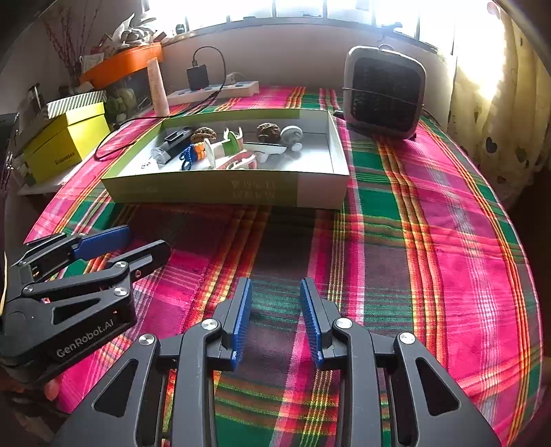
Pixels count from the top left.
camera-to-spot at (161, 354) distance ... 0.060 m
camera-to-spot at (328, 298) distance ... 0.122 m
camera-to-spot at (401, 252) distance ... 0.138 m
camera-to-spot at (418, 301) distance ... 0.113 m
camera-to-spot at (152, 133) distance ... 0.236 m
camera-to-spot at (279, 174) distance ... 0.146 m
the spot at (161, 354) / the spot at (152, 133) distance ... 0.282 m
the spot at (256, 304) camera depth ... 0.122 m
